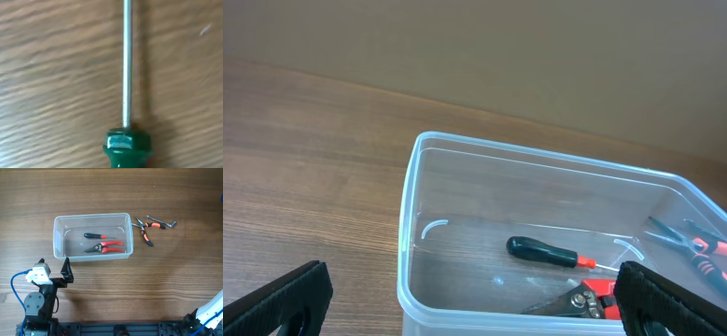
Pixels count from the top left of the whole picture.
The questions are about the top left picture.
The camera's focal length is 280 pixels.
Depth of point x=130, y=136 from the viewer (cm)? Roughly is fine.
9 centimeters
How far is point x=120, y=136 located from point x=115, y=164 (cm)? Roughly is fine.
1 centimeter
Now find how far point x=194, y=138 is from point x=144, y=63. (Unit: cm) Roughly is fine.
3 centimeters
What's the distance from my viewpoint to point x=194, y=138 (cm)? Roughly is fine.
10 centimeters
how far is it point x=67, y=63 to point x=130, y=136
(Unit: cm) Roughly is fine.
4 centimeters
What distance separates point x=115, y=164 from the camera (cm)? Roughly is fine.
9 centimeters
